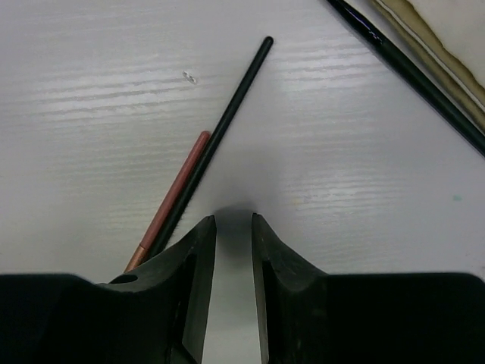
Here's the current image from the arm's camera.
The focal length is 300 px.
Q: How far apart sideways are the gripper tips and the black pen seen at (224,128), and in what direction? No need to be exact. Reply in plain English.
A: Roughly 3 millimeters to the left for the black pen seen at (224,128).
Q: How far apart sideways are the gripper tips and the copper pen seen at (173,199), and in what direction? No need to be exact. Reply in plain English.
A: Roughly 30 millimeters to the left for the copper pen seen at (173,199).
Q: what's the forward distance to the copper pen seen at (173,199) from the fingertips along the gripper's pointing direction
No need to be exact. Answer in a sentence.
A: That'd be 8 millimeters.
